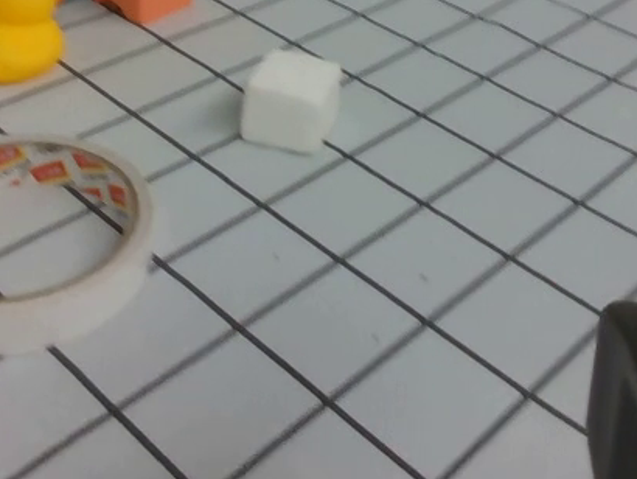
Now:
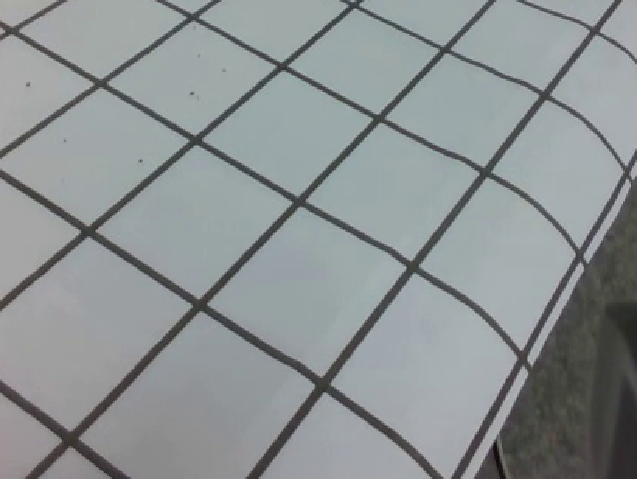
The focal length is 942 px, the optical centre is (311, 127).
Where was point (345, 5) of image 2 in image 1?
[569, 202]
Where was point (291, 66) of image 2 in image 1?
[517, 257]
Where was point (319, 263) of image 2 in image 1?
[550, 463]
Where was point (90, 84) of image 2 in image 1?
[330, 261]
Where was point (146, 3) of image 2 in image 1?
[381, 188]
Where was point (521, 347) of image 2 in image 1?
out of view
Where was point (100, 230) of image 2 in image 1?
[338, 402]
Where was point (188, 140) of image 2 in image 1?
[421, 322]
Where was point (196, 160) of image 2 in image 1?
[427, 343]
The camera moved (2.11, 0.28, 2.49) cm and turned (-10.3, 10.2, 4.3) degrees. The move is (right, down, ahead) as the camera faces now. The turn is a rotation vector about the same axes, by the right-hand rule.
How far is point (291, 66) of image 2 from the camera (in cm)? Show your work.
In image 1: (517, 257)
Lens distortion: small
Without the rotation = (517, 257) rotated by (10.3, -10.2, -4.3) degrees = (348, 76)
Shift in x = 348 - 291 = 57 px
Pixels from centre = 348 - 311 = 37 px
Depth = (focal length × move right - pixels from centre × move ahead) / shift = (942 × 2.11 - 37 × 2.49) / 57 = (1987.62 - 92.13) / 57 = 1895.49 / 57 = 33.3 cm
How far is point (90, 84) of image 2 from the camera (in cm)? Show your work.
In image 1: (330, 261)
Lens distortion: small
Without the rotation = (330, 261) rotated by (10.3, -10.2, -4.3) degrees = (165, 96)
Shift in x = 165 - 90 = 75 px
Pixels from centre = 165 - 311 = -146 px
Depth = (focal length × move right - pixels from centre × move ahead) / shift = (942 × 2.11 - (-146) × 2.49) / 75 = (1987.62 - (-363.54)) / 75 = 2351.16 / 75 = 31.3 cm
